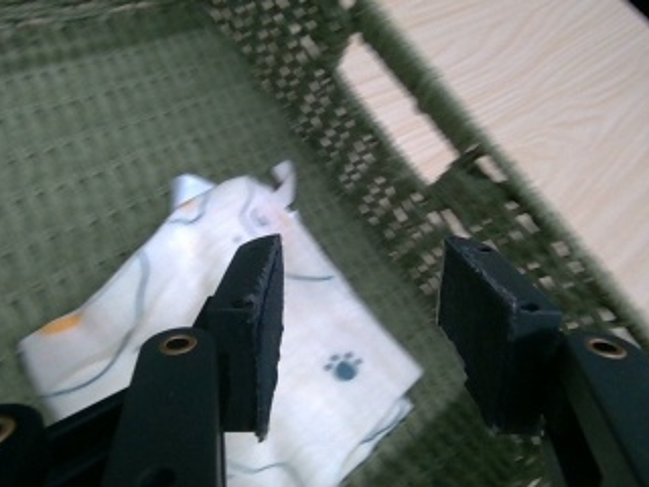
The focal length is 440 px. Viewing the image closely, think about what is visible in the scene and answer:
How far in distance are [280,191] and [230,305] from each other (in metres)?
0.19

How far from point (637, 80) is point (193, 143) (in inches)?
18.83

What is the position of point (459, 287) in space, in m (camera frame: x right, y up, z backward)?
(0.028, -0.009, -0.092)

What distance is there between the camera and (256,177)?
27.2 centimetres

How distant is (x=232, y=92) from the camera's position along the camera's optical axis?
29.6 centimetres

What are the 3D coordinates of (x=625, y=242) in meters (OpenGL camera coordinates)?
(0.243, 0.001, -0.353)

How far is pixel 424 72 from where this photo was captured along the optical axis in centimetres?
18.6

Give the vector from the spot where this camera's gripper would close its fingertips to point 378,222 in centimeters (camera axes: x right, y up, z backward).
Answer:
(2.2, 2.0, -15.0)

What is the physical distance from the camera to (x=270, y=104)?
30.0cm

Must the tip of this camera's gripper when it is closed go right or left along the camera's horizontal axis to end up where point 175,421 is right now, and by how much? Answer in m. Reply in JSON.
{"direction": "left", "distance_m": 0.028}

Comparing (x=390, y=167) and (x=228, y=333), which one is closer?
(x=228, y=333)

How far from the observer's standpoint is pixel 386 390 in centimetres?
22.2

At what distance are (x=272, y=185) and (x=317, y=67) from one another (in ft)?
0.24

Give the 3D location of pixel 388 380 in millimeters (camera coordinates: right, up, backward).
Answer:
(33, -70, -225)

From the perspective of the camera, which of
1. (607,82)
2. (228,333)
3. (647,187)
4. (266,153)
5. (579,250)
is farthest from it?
(607,82)

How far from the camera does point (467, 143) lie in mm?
182

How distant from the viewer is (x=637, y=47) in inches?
19.81

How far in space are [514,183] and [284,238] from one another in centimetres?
11.9

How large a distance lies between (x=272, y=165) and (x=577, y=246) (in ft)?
0.59

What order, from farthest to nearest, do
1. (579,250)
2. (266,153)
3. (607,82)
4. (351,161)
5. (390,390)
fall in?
(607,82), (266,153), (351,161), (390,390), (579,250)

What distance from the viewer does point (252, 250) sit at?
96 mm

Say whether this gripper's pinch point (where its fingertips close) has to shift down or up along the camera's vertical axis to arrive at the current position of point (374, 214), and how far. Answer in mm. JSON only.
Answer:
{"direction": "up", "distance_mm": 25}

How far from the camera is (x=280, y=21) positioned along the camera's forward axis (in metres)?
0.25

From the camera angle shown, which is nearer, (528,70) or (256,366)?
(256,366)

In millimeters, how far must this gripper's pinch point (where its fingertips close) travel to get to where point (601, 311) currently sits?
114

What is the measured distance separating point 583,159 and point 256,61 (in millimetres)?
290

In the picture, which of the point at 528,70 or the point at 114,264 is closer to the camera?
the point at 114,264
